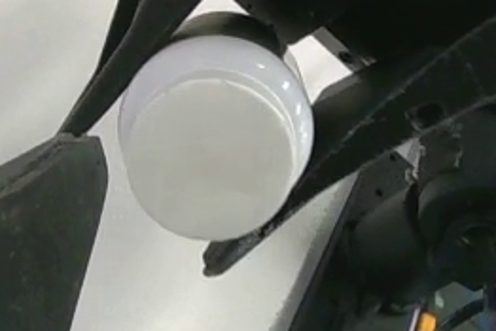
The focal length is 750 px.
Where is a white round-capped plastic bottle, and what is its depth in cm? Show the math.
Pixel: (214, 121)
Edge pixels: (142, 206), (289, 59)
Span in the image = √((289 − 142)² + (206 − 59)²) = 208 px
True span ≈ 5.0 cm
Distance from the camera = focal length × true span / span in the image = 750 × 5.0 / 208 = 18.0 cm
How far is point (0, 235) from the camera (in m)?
0.103
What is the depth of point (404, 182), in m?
0.523
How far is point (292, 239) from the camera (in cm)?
44.7
